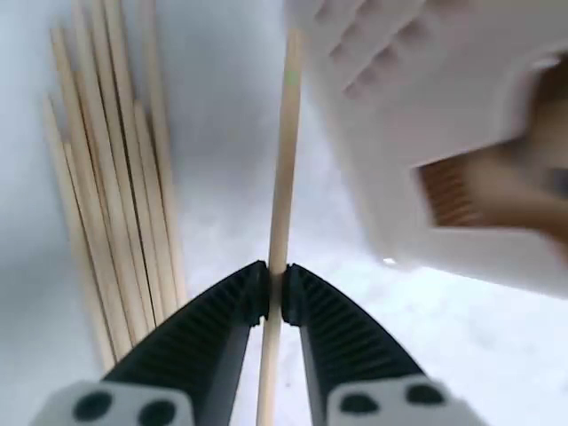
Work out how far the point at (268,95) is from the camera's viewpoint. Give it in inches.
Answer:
around 7.2 in
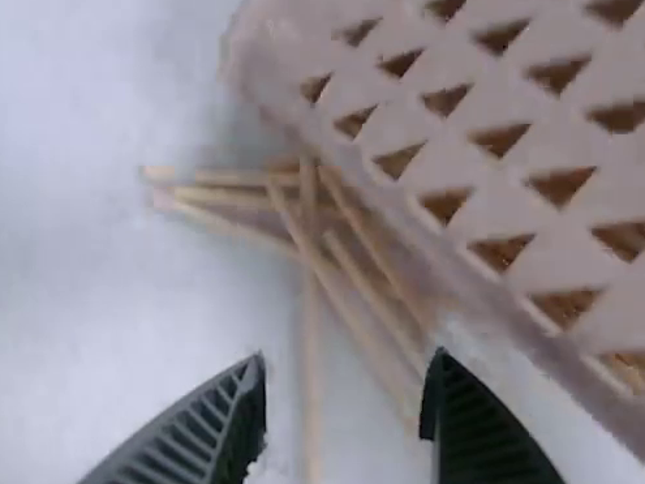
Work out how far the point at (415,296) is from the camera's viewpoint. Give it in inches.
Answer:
around 9.0 in
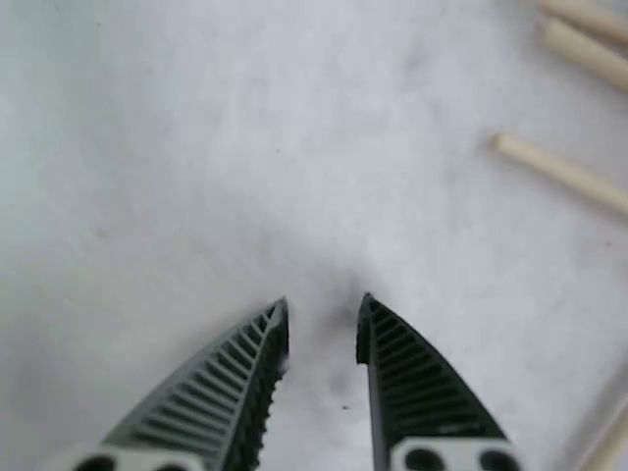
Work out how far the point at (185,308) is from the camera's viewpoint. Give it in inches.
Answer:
around 5.4 in
